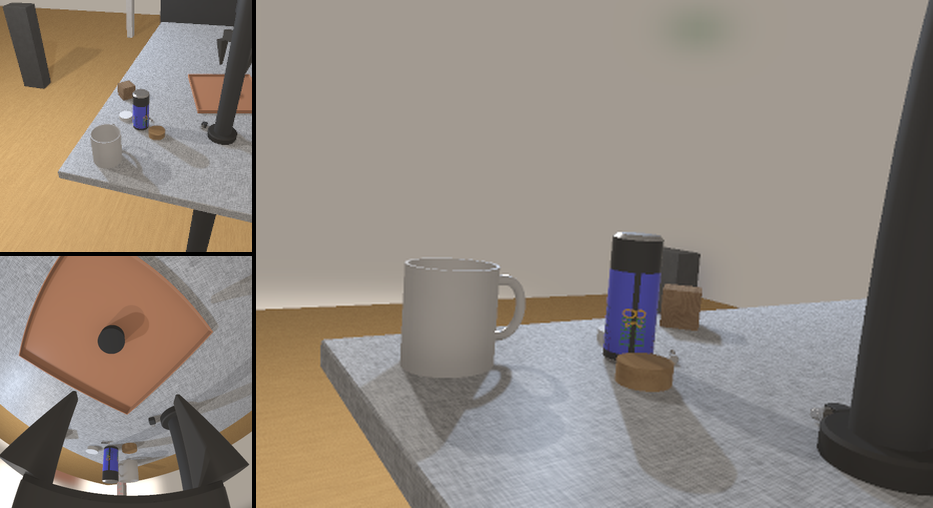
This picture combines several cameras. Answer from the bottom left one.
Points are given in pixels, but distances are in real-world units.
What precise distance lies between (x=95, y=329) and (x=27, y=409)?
12.71 inches

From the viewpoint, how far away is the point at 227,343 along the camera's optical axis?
0.726ft

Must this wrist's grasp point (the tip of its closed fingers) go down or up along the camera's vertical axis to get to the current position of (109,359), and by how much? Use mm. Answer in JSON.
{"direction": "up", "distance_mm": 56}

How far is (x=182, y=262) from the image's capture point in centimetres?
13.7

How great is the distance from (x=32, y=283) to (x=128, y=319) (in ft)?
0.608

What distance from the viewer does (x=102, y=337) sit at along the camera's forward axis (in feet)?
0.615

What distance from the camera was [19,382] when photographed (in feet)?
0.865

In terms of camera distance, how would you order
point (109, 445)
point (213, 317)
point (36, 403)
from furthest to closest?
point (109, 445)
point (36, 403)
point (213, 317)

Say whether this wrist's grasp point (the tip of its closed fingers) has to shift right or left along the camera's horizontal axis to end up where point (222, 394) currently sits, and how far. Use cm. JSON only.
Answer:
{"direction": "right", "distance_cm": 27.5}

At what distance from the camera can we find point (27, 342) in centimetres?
20.5

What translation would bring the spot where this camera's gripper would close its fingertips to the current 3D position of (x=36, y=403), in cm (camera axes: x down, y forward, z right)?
(4.3, 17.6, -24.6)

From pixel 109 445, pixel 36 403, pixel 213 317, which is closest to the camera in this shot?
pixel 213 317

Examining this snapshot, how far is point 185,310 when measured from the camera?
0.610 feet

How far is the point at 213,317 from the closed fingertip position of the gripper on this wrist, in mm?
222

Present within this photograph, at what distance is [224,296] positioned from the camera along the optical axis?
6.45 inches

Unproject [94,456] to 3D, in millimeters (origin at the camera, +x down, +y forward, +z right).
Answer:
(325, 503, -138)

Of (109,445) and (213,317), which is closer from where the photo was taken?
(213,317)

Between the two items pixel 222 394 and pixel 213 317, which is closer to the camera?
pixel 213 317

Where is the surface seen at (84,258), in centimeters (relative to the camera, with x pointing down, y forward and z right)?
(-18.6, 13.1, -6.3)

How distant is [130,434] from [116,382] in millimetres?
209

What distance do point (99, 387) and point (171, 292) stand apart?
226 millimetres

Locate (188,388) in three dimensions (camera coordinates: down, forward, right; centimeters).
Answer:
(1.4, 28.8, 14.6)

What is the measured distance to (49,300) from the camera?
0.543ft

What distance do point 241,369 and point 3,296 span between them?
22.64 inches

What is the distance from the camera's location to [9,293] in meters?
0.141

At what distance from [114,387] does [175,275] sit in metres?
0.241
